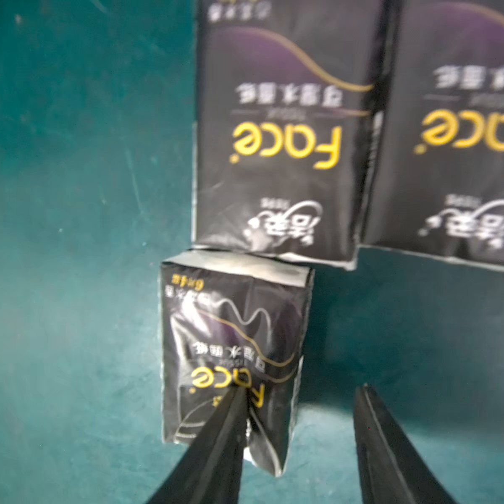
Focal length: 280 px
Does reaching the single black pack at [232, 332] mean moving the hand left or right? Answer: left
